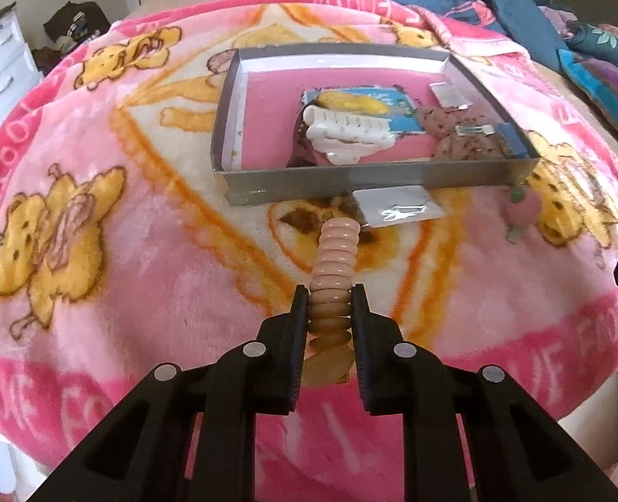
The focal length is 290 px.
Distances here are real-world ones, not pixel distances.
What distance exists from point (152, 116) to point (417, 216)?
303 mm

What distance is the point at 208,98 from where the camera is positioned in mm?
293

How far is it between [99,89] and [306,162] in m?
0.385

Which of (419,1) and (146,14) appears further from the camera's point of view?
(146,14)

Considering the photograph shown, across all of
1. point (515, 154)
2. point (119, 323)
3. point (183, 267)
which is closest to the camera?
point (119, 323)

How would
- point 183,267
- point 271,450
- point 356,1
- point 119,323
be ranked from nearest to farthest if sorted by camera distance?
point 271,450, point 119,323, point 183,267, point 356,1

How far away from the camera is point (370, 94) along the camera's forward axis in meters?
0.292

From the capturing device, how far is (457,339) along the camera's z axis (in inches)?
6.68

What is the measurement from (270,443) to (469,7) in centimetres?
84.1

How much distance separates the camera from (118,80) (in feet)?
1.056

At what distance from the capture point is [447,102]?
0.887 feet

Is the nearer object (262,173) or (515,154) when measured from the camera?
(262,173)

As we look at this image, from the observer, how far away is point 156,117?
0.906 feet

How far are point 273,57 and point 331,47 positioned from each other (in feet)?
0.253

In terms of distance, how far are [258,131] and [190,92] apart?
0.433 feet

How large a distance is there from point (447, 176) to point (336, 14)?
42.4 centimetres

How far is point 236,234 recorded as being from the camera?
208 mm

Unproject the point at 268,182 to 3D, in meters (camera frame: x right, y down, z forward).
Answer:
(-0.029, -0.049, 0.203)

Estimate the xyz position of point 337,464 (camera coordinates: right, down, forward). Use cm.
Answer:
(1.3, 12.4, 13.4)

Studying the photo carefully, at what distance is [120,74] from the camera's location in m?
0.329

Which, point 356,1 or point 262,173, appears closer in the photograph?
point 262,173

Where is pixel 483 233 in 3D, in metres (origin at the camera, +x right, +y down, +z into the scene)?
(0.143, -0.012, 0.208)

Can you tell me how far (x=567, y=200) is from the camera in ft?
0.744
